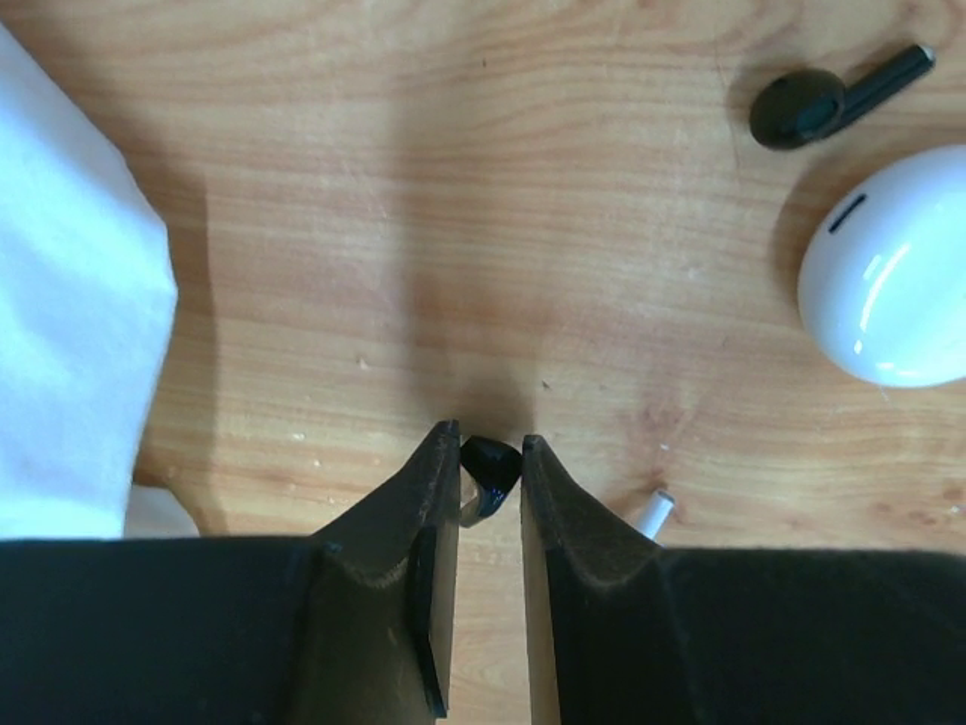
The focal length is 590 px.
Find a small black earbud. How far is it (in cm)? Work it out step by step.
Pixel: (806, 106)
Edges: (751, 126), (933, 58)
Apparent size = √((933 - 751)² + (126 - 58)²) = 194 px
Physical size ≈ 3.3 cm
Distance from the camera = focal length · physical size / apparent size = 590 · 3.3 / 194 = 10.0 cm
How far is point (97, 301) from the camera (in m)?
0.113
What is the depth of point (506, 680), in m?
0.216
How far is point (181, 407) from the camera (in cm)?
14.8
